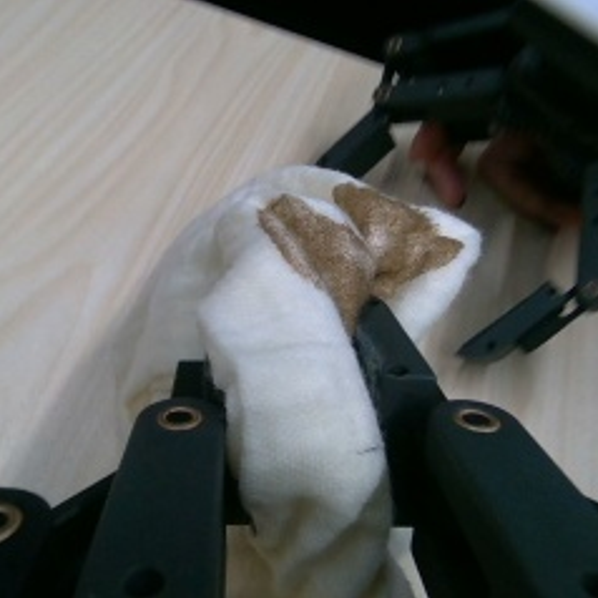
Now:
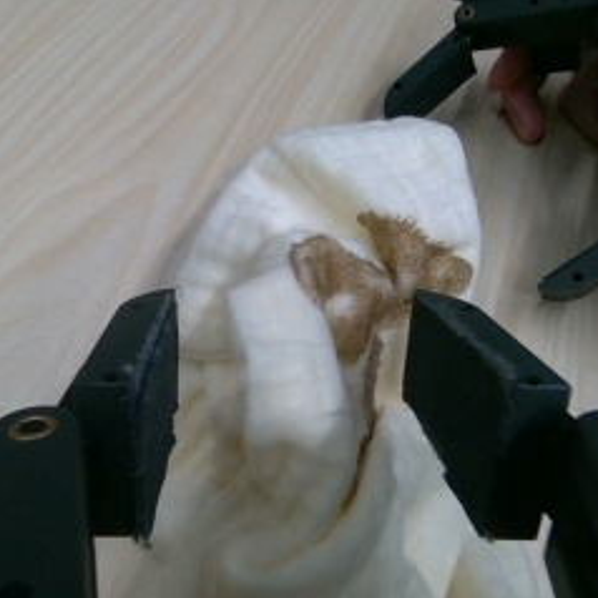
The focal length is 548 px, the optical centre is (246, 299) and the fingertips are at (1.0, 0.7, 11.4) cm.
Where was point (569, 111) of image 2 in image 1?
[487, 175]
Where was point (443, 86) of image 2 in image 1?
[364, 162]
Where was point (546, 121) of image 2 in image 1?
[466, 186]
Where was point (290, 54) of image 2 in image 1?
[225, 125]
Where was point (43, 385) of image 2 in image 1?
out of view
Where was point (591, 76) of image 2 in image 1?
[505, 144]
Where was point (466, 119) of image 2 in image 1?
[393, 184]
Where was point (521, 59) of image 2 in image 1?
[439, 130]
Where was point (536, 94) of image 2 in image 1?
[455, 161]
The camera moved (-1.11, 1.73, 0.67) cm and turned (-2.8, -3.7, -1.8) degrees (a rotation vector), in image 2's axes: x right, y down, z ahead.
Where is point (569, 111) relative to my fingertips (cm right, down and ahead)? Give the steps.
In image 1: (487, 175)
Lens distortion: small
With the camera's turn undone = (487, 175) rotated by (2.8, 3.7, 1.8) degrees = (538, 151)
Parallax in y = 151 - 111 = 40 px
Pixels from centre = 151 - 299 = -148 px
Depth = (focal length * move down - pixels from centre * move ahead) / parallax = (548 * 1.73 - (-148) * 0.67) / 40 = (948.04 - (-99.16)) / 40 = 1047.2 / 40 = 26.2 cm
Right of the camera: about 15.6 cm
Down from the camera: about -9.1 cm
From the fingertips = (right, down, depth) - fingertips = (15.6, -9.1, 26.2) - (1.0, 0.7, 11.4) = (14.6, -9.8, 14.8) cm
If I closed now, would that point be between the fingertips? no
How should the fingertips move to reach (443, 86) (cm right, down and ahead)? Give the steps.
In image 1: (364, 162)
Lens distortion: small
With the camera's turn undone = (364, 162) rotated by (2.8, 3.7, 1.8) degrees = (408, 135)
Parallax in y = 135 - 86 = 49 px
Pixels from centre = 135 - 299 = -164 px
Depth = (focal length * move down - pixels from centre * move ahead) / parallax = (548 * 1.73 - (-164) * 0.67) / 49 = (948.04 - (-109.88)) / 49 = 1057.92 / 49 = 21.6 cm
Right of the camera = (x - centre x) * depth / focal length = (443 - 246) * 21.6 / 548 = 7.8 cm
Down from the camera = (y - centre y) * depth / focal length = (86 - 299) * 21.6 / 548 = -8.4 cm
From the fingertips = (right, down, depth) - fingertips = (7.8, -8.4, 21.6) - (1.0, 0.7, 11.4) = (6.8, -9.1, 10.2) cm
If I closed now, would that point be between the fingertips? no
